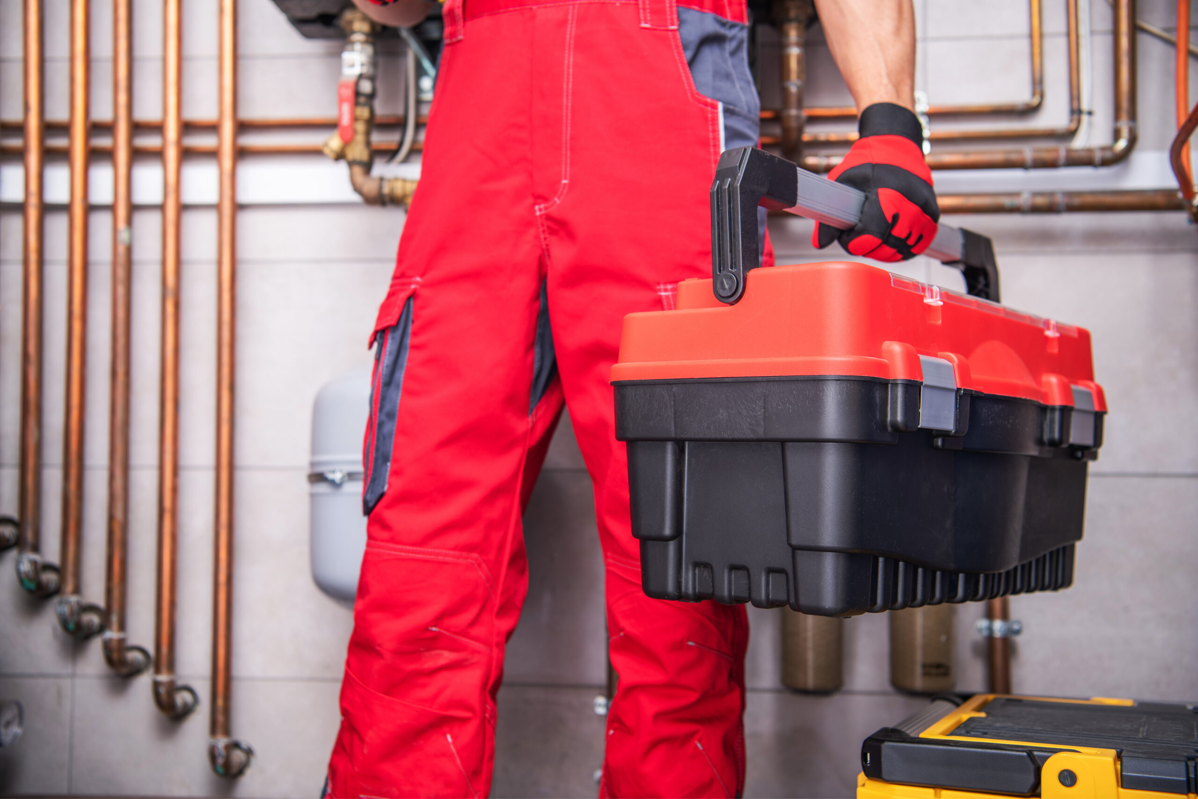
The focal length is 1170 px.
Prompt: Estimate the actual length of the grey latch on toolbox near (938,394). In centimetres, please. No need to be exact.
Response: It's about 5 cm long.

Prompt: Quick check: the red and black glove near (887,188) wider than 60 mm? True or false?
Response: true

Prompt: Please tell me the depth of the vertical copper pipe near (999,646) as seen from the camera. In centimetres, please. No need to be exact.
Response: About 165 cm from the camera.

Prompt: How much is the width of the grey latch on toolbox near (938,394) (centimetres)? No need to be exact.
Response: Somewhere near 3 cm.

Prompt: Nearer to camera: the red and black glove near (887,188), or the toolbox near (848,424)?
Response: Closer: the toolbox

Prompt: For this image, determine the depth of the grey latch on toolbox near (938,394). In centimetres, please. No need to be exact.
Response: It's roughly 91 cm from the lens.

